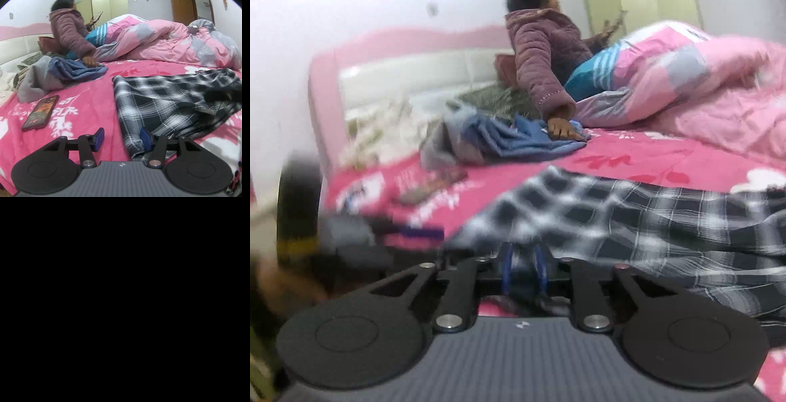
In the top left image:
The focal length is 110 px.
For the pink quilt at x=166, y=42 and the purple jacket at x=68, y=30, whose distance to the camera is larger? pink quilt
how far the pink quilt at x=166, y=42 from the black-and-white plaid garment at x=159, y=103
(Unit: cm) Just the number. 67.0
Depth reading at the pink bedspread at x=84, y=106 in cm? Just the number. 25.1
the depth at the surface at x=112, y=119 in cm? Just the number. 20.2
Estimate how far from the lens the black-and-white plaid garment at x=159, y=103 is. (Unit: cm) Just the number. 19.4
